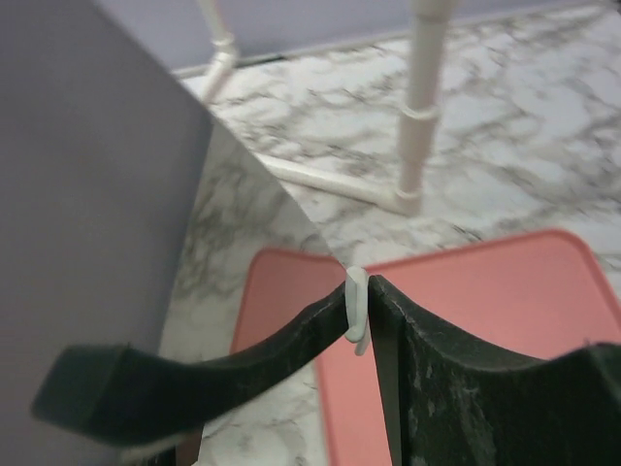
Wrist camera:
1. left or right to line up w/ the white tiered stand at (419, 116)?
To grasp the white tiered stand at (419, 116), the jaws have to slide right.
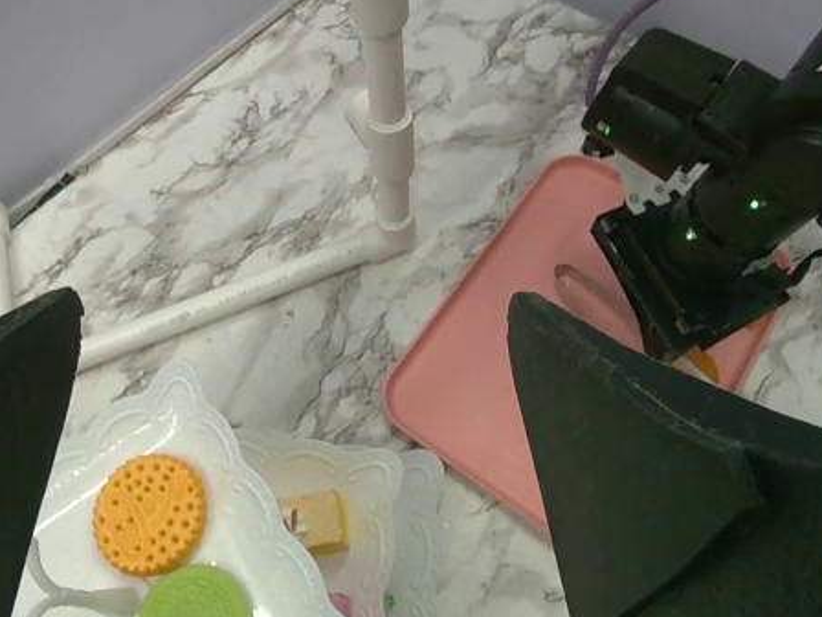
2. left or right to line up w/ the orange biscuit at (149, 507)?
To grasp the orange biscuit at (149, 507), the jaws have to slide left.
